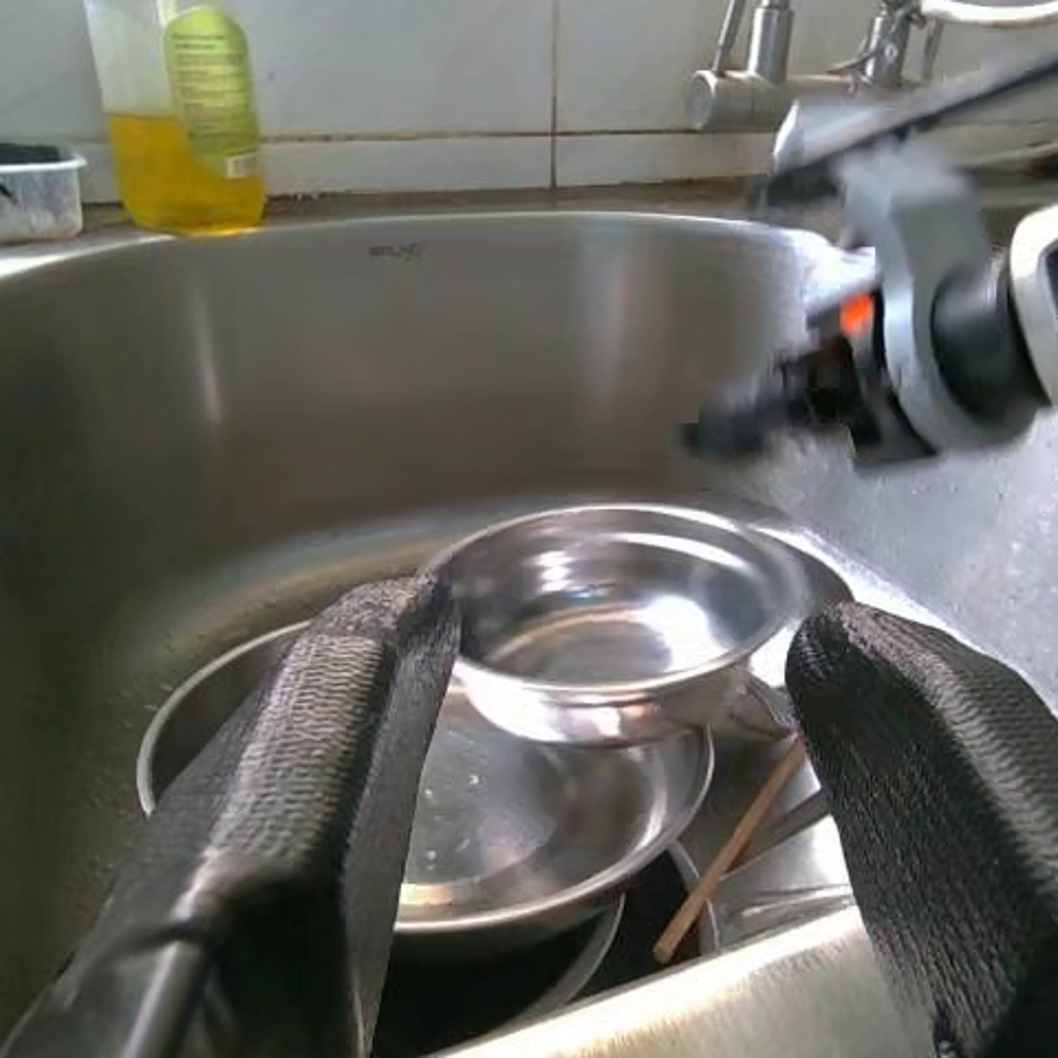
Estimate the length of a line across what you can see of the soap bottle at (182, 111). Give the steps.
Actual span ≈ 7.0 cm
Endpoints: (109, 124), (255, 100)
Apparent span = √((255 - 109)² + (124 - 100)²) = 148 px
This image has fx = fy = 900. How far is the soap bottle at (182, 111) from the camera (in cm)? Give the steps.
Depth = focal length · actual span / apparent span = 900 · 7.0 / 148 = 42.6 cm
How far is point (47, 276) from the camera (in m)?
0.391
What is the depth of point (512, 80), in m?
0.548
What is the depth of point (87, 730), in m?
0.352
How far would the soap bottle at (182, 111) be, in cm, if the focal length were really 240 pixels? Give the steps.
Depth = focal length · actual span / apparent span = 240 · 7.0 / 148 = 11.4 cm
